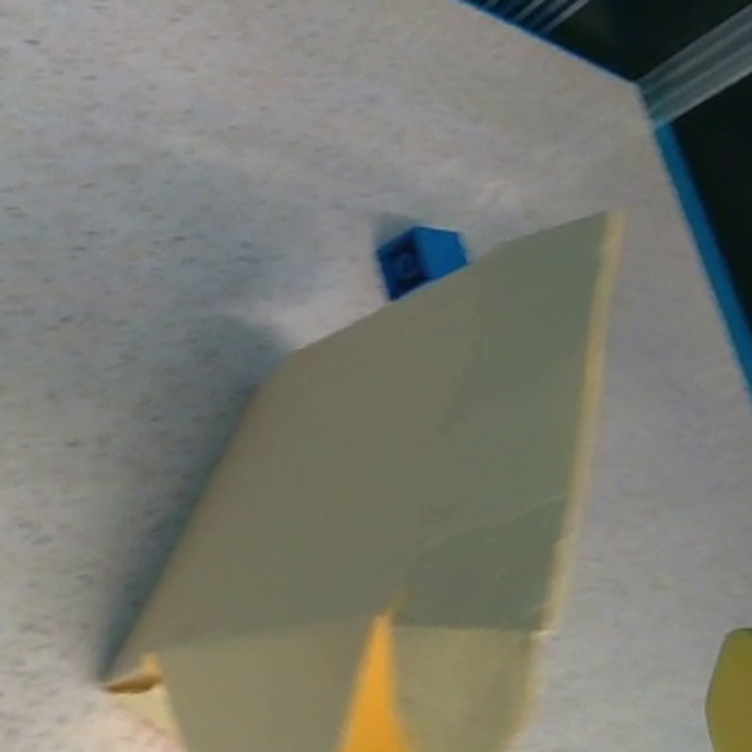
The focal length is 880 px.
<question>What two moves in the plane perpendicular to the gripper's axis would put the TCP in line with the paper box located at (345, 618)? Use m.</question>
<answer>Move the gripper 0.017 metres right and 0.085 metres down.</answer>
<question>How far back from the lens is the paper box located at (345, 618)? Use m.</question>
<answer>It's 0.217 metres away.</answer>
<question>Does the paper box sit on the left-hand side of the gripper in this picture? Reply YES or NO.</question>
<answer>NO</answer>
